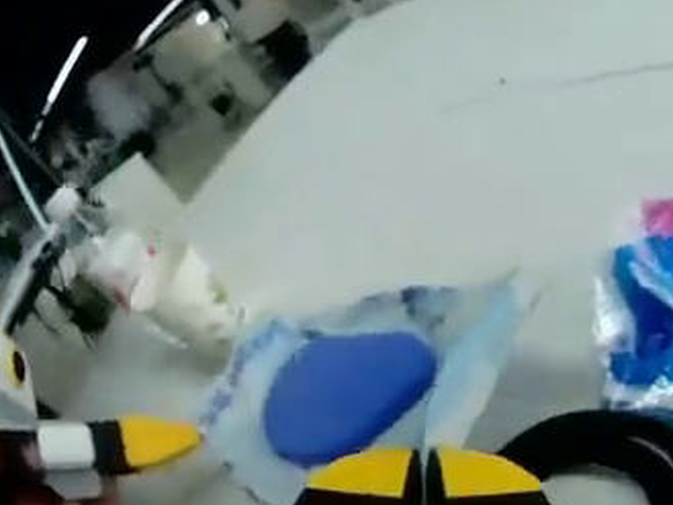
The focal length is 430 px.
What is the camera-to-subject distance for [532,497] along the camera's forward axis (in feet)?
0.237

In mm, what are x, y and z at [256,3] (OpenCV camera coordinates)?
(-635, -1746, 2685)

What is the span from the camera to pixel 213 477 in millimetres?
247

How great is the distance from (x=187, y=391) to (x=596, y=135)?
14.30 inches

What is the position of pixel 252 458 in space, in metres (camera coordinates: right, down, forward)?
(-0.051, 0.115, 0.222)

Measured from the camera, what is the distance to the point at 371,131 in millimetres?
447

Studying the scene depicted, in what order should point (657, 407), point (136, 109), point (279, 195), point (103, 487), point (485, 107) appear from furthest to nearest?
point (136, 109) > point (279, 195) > point (485, 107) > point (103, 487) > point (657, 407)

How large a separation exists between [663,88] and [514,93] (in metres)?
0.136

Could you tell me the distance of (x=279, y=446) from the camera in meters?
0.203

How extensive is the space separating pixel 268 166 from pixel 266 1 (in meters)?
2.682

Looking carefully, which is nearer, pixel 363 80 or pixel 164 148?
pixel 363 80

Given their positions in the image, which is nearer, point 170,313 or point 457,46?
point 170,313

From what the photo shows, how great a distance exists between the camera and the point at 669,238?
0.155m

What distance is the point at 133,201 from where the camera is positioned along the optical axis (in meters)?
1.740

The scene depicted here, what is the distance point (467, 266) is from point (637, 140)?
0.461ft

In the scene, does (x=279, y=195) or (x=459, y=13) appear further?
(x=459, y=13)

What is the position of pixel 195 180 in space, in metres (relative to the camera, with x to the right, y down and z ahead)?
(-1.235, -0.601, 3.584)

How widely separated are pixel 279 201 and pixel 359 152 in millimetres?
101

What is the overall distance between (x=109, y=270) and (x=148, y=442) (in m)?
0.157

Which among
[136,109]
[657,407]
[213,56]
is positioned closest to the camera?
[657,407]

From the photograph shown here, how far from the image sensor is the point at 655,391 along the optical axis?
0.414 feet

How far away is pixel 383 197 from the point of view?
34.4 cm

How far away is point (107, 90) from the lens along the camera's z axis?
162.88 inches
